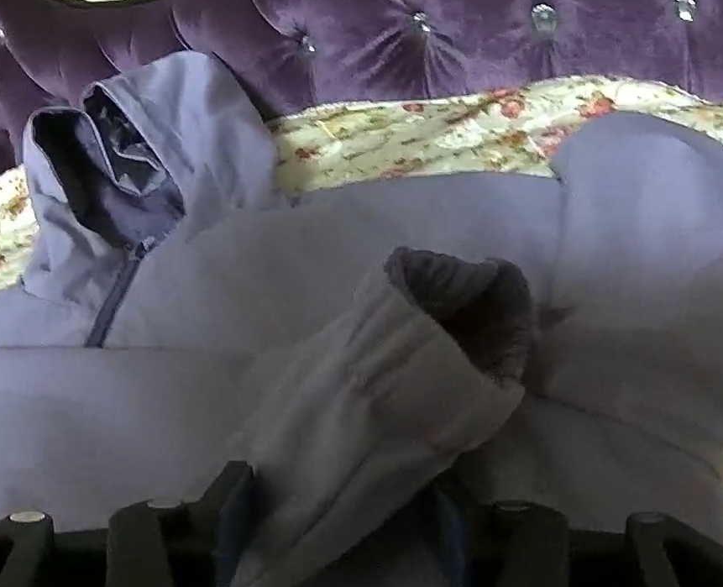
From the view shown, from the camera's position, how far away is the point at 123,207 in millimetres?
366

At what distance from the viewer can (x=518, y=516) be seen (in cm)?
9.1

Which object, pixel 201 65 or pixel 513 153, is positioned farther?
pixel 201 65

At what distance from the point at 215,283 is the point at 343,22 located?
250 millimetres

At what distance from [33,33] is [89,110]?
0.254m

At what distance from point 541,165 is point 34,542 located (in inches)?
11.08

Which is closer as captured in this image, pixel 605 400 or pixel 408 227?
pixel 605 400

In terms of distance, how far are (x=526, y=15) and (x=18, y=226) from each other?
0.408 m

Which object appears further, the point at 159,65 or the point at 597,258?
the point at 159,65

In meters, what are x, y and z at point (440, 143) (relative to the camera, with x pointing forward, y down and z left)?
(0.346, -0.085, -0.045)

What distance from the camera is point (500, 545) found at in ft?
0.287

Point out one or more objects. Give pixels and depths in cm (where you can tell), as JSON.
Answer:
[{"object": "cuff", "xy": [465, 312]}, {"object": "lilac hooded jacket", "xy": [180, 321], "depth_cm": 25.1}, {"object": "purple tufted headboard", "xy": [415, 10], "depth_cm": 38.7}]

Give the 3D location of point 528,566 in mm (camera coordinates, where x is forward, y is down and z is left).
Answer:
(73, 35, -22)

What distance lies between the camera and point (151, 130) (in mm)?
353

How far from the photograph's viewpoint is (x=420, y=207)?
0.263 meters

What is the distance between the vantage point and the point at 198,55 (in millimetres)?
414

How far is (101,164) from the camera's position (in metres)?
0.388

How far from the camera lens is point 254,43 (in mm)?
453
